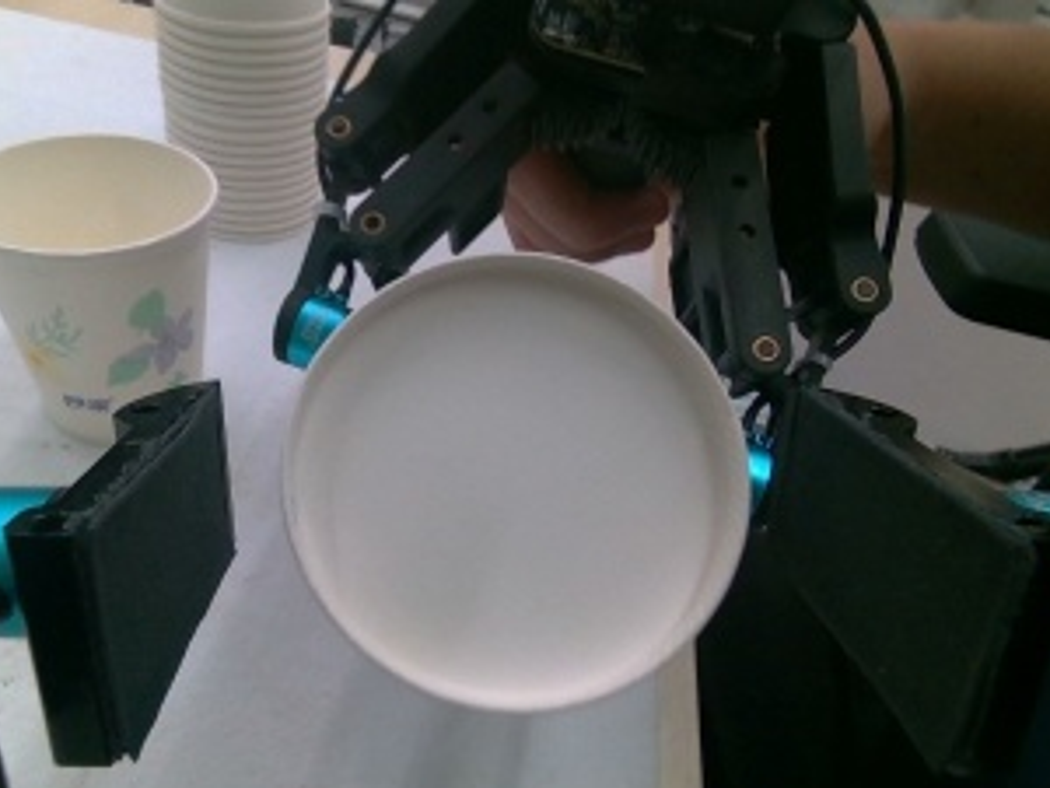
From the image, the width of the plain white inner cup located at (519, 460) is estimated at 6cm.
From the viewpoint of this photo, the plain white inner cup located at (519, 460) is 11cm away.
